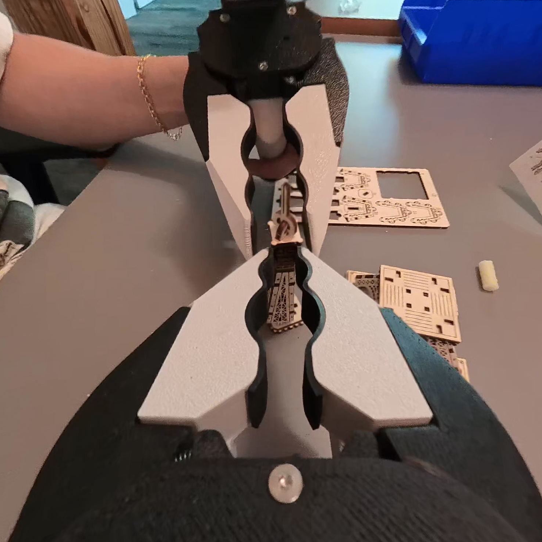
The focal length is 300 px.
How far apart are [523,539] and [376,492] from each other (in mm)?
24

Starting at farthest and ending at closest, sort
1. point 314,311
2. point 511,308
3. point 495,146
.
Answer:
point 495,146 → point 511,308 → point 314,311

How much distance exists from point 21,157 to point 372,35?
2.187 feet

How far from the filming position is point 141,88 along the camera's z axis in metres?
0.284

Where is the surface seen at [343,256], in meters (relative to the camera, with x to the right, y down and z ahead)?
(0.065, -0.012, 0.254)

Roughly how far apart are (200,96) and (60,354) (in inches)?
7.62

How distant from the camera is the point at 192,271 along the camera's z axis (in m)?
0.251

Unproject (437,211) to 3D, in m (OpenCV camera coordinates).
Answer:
(0.163, -0.057, 0.280)

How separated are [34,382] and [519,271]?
369 millimetres

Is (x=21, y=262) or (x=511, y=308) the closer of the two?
(x=511, y=308)

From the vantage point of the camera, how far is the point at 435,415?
0.203 ft

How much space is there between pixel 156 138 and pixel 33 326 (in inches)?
10.30

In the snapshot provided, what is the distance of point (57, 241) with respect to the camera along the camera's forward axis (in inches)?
10.98

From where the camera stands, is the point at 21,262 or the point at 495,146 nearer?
the point at 21,262

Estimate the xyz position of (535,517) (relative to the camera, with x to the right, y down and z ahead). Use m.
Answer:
(0.044, 0.041, 0.046)

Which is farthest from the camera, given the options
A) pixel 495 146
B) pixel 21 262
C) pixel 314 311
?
pixel 495 146

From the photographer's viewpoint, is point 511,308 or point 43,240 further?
point 43,240

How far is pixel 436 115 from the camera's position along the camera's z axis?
397 mm

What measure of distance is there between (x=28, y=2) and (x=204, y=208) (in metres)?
0.760

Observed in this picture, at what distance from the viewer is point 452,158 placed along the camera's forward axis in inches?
13.21

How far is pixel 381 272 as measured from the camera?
19.5 cm

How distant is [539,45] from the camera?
397 mm

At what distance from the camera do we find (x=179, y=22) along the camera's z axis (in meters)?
3.213
